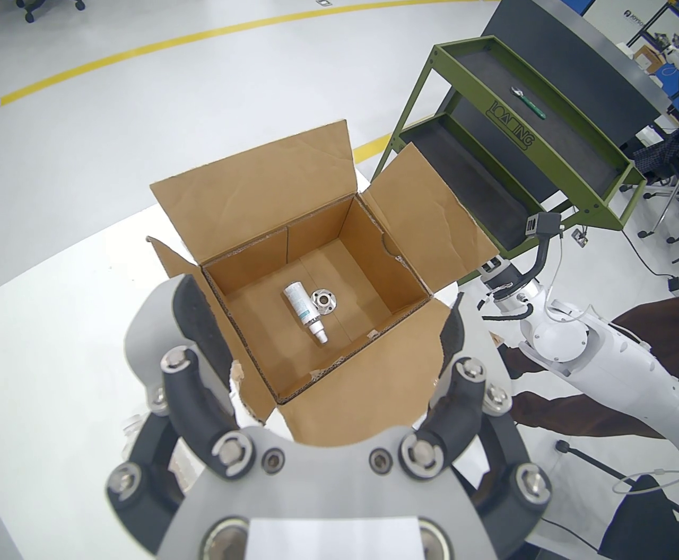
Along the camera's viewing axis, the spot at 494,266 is 42.1cm out.
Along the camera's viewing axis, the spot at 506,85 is 83.2cm out.
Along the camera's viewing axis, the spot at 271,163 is 37.1cm out.
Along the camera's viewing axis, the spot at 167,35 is 158.8cm out.
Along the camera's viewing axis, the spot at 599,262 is 176.0cm out.
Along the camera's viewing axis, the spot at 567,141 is 78.1cm out.
